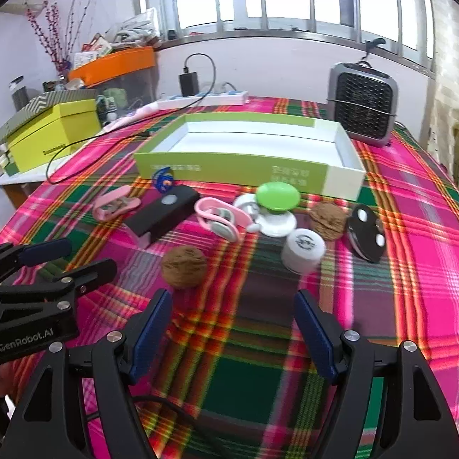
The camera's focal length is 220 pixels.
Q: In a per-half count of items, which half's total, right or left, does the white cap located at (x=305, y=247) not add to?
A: left
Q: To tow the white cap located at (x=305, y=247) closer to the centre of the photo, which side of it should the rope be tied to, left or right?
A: left
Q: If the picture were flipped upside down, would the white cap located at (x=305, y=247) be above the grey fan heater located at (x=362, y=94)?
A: yes
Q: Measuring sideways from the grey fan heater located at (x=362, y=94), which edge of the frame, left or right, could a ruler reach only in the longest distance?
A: left
